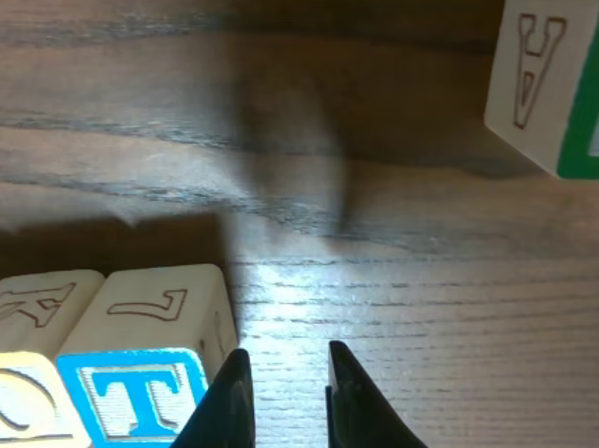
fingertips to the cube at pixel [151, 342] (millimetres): 27
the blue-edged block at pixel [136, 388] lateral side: left
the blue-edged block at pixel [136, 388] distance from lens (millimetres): 92
